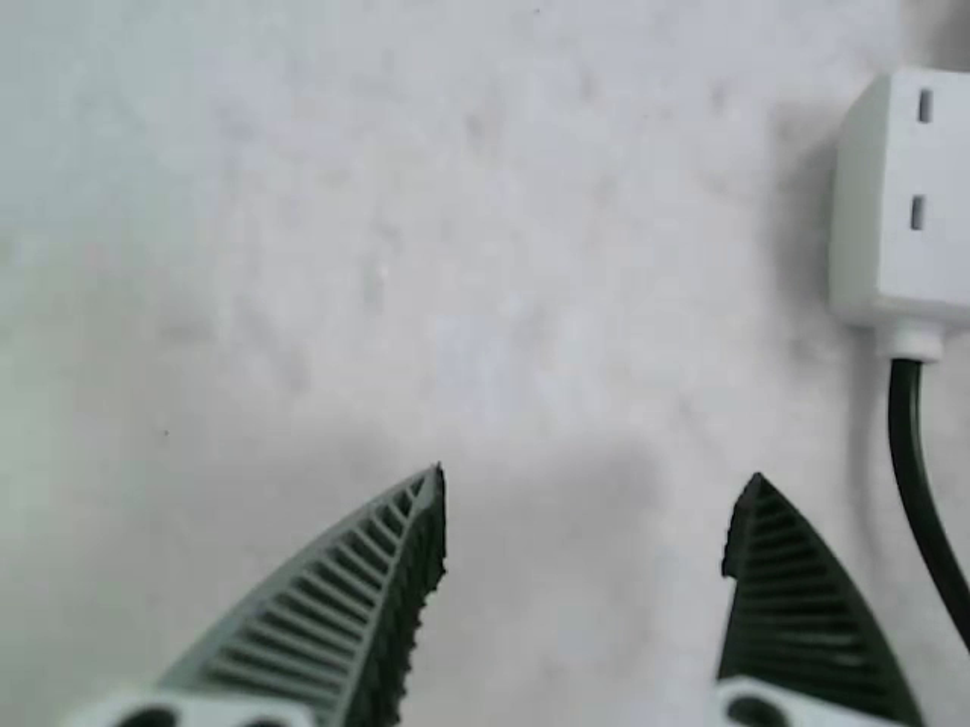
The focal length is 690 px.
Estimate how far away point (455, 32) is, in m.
0.148
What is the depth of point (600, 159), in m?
0.142
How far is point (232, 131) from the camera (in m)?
0.150
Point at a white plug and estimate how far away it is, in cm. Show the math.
Position in the image: (901, 218)
Endpoints: (899, 71), (899, 356)
Span in pixels = 356 − 71 = 285 px
True span ≈ 5.4 cm
Distance from the camera = focal length × true span / span in pixels = 690 × 5.4 / 285 = 13.1 cm
